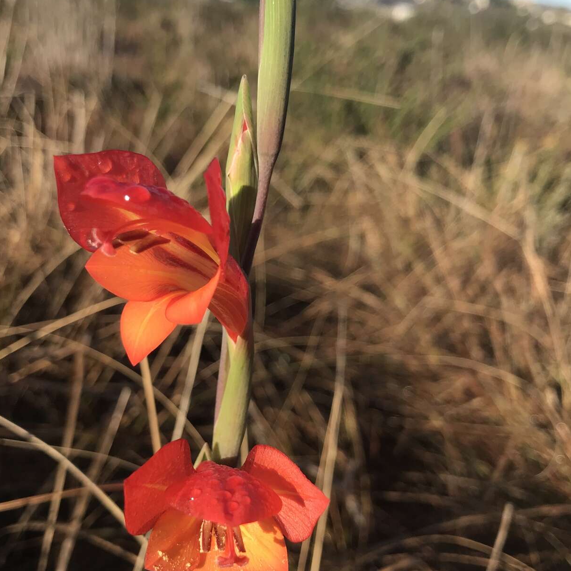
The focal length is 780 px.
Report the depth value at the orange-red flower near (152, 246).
roughly 20.4 centimeters

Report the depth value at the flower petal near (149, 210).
roughly 18.6 centimeters

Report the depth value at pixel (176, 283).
roughly 21.1 centimeters

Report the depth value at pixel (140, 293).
roughly 20.4 centimeters

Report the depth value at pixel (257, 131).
roughly 21.5 centimeters

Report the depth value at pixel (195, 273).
roughly 21.3 centimeters

